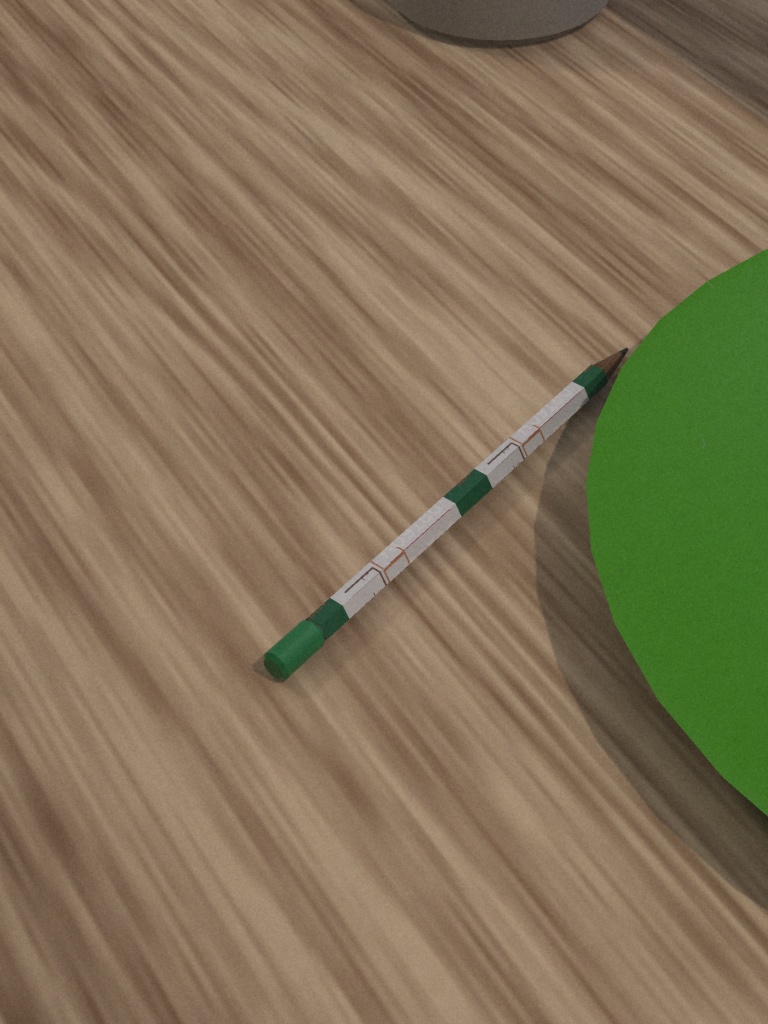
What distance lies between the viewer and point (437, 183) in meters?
0.486

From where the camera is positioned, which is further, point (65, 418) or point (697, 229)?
point (697, 229)

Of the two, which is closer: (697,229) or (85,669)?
(85,669)

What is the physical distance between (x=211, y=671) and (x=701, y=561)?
0.356 ft

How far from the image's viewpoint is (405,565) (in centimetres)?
37.2

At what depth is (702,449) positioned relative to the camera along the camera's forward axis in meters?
0.385

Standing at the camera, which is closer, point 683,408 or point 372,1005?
point 372,1005

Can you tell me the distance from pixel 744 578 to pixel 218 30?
0.290 m

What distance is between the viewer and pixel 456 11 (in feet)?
1.745

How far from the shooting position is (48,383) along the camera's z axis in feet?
1.391

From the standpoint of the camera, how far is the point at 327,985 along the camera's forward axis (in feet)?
0.995

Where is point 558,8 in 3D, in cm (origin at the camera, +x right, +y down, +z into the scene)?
(5.6, -16.1, 53.2)

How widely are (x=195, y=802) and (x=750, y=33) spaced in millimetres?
341

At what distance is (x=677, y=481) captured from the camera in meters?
0.375

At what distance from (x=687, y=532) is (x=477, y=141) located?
0.601ft

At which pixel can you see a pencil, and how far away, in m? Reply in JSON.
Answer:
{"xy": [434, 522], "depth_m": 0.377}

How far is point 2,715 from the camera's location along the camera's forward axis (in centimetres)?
34.8

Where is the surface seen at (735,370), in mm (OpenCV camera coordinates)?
(85, -34, 403)
